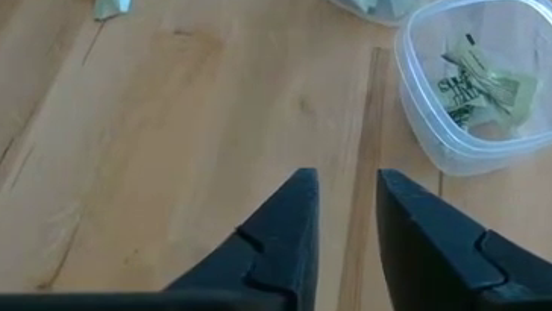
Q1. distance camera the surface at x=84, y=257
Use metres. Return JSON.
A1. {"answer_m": 0.247}

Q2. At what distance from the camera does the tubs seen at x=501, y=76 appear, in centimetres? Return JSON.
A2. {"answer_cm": 25.2}

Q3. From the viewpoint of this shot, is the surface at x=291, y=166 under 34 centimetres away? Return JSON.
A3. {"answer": true}

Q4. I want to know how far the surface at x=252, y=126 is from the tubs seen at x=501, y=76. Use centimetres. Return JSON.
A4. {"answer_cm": 13.6}

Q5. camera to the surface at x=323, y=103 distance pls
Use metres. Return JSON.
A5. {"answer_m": 0.276}

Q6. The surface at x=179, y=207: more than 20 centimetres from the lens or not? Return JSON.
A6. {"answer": true}

